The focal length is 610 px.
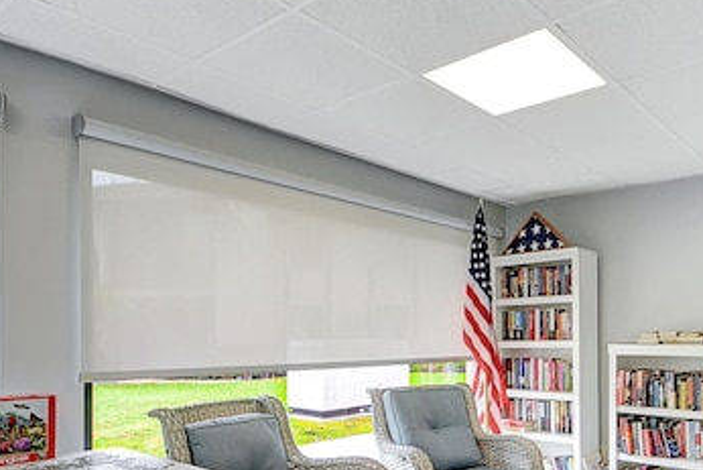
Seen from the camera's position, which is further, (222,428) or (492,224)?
(492,224)

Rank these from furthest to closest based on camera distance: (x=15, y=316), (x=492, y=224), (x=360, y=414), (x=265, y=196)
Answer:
(x=492, y=224) > (x=360, y=414) > (x=265, y=196) > (x=15, y=316)

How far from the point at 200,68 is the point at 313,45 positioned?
59cm

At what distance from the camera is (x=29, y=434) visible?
99.5 inches

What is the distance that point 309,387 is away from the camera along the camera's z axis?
13.4 ft

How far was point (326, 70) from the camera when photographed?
2.83m

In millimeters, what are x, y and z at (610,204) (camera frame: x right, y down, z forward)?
(2051, -241, 4687)

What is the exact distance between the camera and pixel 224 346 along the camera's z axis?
3.34 metres

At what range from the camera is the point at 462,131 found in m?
3.52

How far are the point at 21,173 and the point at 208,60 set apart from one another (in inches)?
36.3

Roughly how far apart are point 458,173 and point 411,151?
0.60 meters

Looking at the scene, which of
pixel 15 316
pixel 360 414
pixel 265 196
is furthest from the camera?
pixel 360 414

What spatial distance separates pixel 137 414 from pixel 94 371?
512mm

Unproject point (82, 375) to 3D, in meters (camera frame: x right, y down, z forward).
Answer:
(-1.17, 0.63, 2.84)

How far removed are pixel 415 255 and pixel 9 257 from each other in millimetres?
2586

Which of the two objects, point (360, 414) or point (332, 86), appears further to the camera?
point (360, 414)

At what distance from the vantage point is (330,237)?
3.95 metres

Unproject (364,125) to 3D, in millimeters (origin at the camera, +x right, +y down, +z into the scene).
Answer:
(90, -593, 3512)

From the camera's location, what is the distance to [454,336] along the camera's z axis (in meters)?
4.78

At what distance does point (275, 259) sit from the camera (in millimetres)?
3642

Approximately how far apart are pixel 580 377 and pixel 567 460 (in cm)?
65

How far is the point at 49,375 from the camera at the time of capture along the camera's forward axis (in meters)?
2.78

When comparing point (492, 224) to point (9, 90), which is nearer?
point (9, 90)
